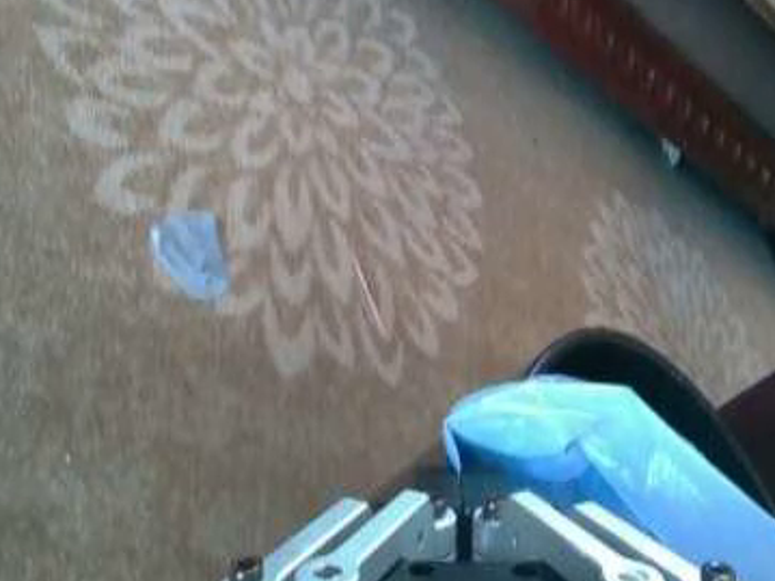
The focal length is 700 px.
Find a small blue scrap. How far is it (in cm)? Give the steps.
Pixel: (184, 240)
Opposite edges: (159, 265), (220, 251)
Size in the image = √((220 − 159)² + (265 − 251)²) = 63 px
Physical size ≈ 4.4 cm
Distance = focal length × physical size / size in the image = 700 × 4.4 / 63 = 48.9 cm
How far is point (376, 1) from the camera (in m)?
0.78
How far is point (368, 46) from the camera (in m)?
0.74
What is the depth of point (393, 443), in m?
0.55
